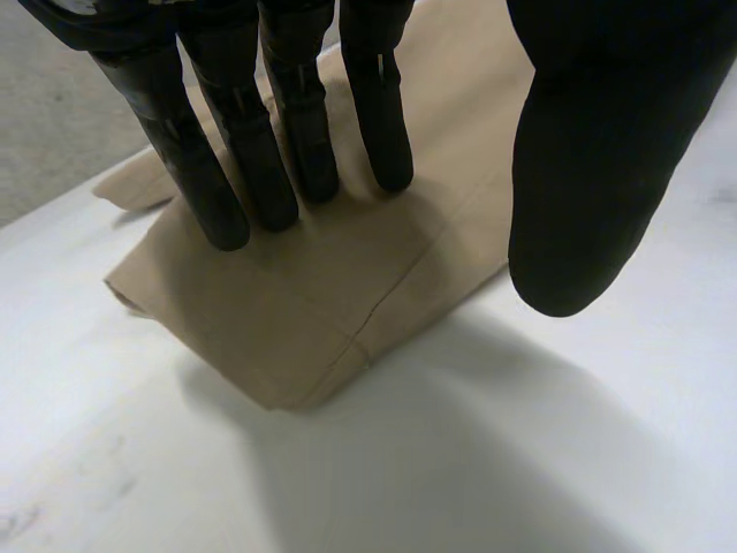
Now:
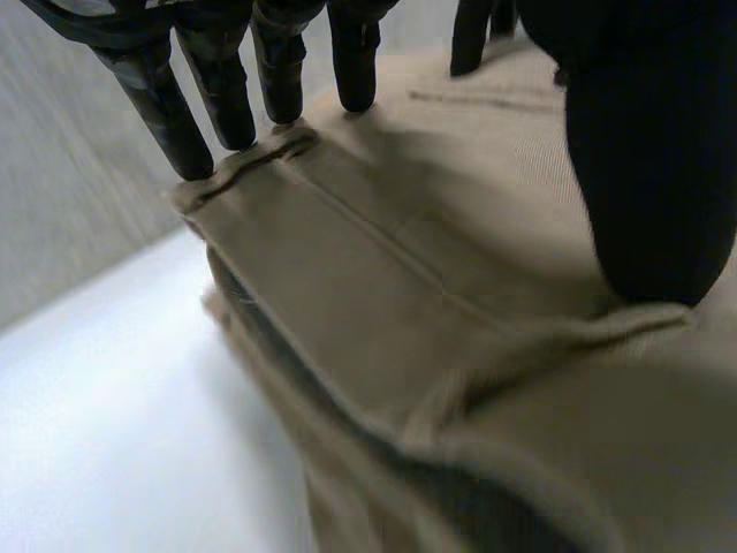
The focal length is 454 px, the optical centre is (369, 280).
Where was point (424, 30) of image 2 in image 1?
out of view
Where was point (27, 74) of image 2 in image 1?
out of view
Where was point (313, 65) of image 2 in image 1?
out of view
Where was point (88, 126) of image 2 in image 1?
out of view
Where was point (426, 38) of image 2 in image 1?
out of view
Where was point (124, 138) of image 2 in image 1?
out of view
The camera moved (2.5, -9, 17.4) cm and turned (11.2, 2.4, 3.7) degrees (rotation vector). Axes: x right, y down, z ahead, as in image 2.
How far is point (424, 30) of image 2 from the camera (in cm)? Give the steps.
Match in image 1: out of view, so can't triangulate
Estimated depth ≈ 71.7 cm
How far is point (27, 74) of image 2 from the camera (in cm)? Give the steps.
Match in image 1: out of view, so can't triangulate
Estimated depth ≈ 45.1 cm
